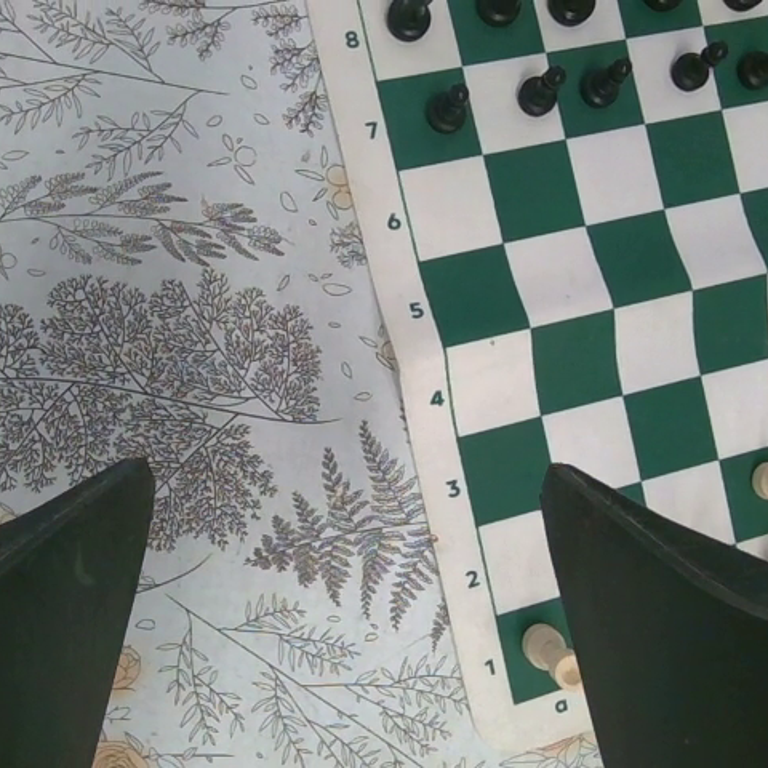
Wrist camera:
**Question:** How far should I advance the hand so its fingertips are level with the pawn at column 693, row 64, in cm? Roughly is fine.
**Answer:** 21cm

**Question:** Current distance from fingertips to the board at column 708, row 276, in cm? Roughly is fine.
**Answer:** 22cm

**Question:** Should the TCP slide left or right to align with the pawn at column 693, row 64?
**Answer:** right

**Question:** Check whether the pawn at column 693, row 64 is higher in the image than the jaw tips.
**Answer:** yes

